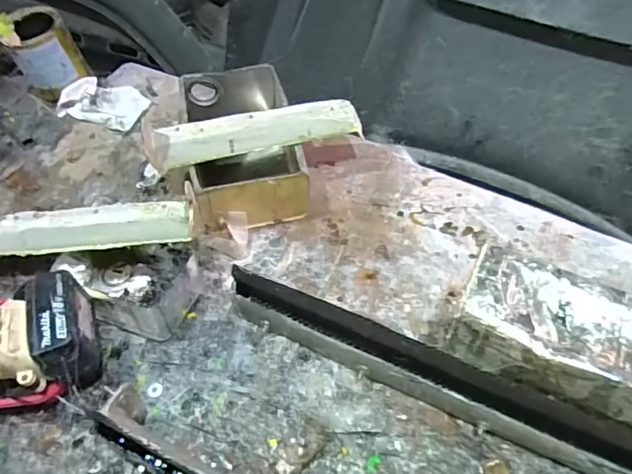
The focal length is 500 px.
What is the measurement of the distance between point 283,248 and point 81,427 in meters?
0.349

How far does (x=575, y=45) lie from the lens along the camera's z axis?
1.254 m

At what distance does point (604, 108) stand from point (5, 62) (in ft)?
4.641

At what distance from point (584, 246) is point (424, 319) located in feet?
0.901

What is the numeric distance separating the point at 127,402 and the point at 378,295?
344 mm

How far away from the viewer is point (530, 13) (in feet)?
4.021

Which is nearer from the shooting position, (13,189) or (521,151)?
(13,189)

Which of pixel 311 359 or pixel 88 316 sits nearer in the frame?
pixel 88 316

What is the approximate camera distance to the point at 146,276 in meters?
0.698

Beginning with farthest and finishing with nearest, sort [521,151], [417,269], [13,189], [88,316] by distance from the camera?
[521,151] > [13,189] > [417,269] > [88,316]

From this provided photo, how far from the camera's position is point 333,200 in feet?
2.619

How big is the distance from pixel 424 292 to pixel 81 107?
0.698 m

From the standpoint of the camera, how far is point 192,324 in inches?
26.37

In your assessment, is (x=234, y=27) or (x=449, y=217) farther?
(x=234, y=27)

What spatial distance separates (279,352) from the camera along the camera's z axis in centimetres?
64.5

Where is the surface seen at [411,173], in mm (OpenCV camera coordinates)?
(162, -108, 840)

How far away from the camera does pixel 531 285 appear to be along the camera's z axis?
0.501 m

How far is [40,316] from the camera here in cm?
52.3

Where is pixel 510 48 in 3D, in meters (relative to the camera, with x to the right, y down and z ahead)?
(0.516, -0.501, 1.320)

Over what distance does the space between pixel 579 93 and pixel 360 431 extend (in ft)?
3.797

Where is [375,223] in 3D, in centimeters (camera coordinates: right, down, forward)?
(9.2, -2.2, 76.9)

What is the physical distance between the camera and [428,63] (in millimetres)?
1456

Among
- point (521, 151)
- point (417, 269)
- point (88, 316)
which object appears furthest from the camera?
point (521, 151)
